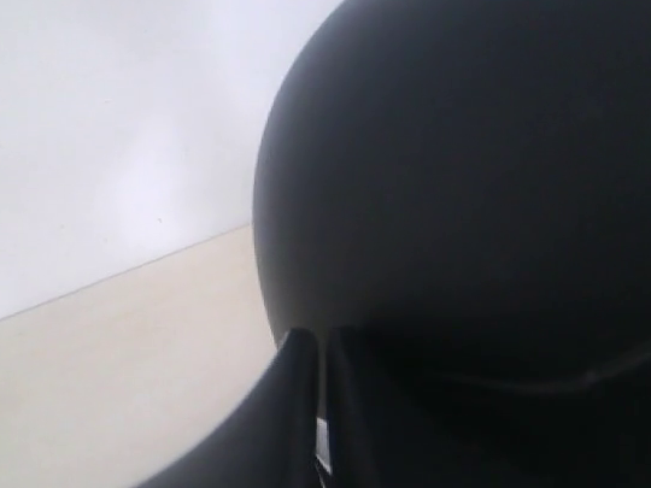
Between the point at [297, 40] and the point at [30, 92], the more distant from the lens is the point at [297, 40].
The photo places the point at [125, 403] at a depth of 19.7 inches.
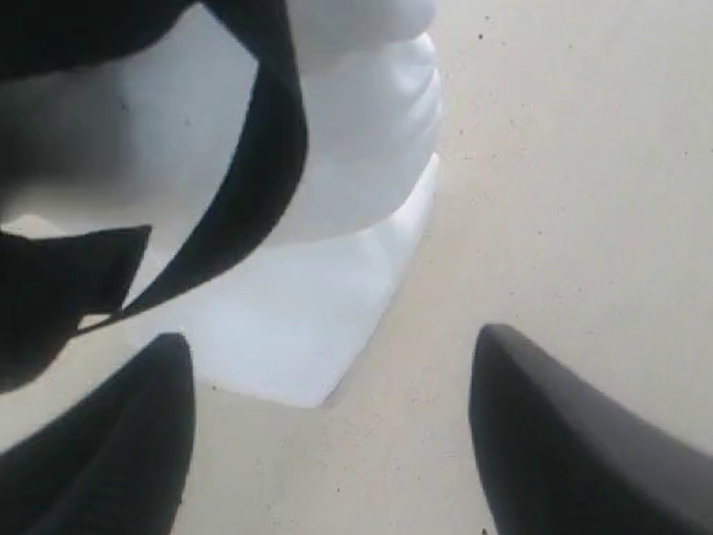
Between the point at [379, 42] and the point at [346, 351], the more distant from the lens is the point at [346, 351].
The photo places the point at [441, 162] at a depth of 16.0 inches.
